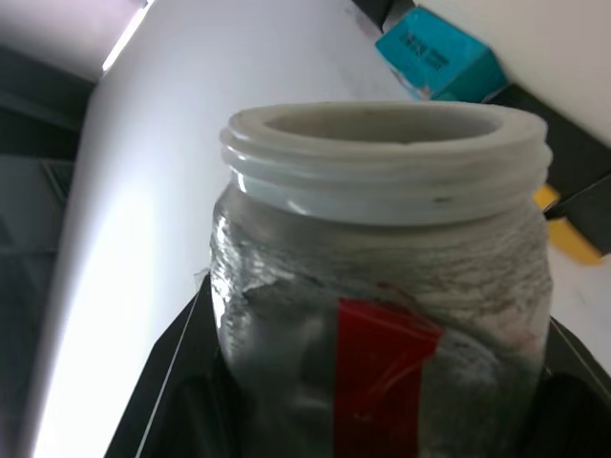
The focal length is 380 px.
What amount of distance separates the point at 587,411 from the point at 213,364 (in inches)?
2.42

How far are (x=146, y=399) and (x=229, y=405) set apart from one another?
1.3 centimetres

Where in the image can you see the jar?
(382, 316)

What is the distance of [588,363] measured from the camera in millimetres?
64

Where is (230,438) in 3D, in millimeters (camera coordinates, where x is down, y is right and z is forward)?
(35, -12, 63)

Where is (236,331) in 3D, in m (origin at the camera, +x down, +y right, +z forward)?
(0.017, -0.011, 0.062)

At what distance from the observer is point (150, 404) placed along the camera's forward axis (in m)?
0.058

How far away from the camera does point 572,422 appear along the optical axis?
0.201 feet

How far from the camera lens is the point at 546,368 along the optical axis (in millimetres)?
64

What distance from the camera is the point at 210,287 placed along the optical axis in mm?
77

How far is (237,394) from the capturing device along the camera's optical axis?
0.206 feet

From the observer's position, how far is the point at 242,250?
2.49 inches

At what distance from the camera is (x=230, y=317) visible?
0.206 feet
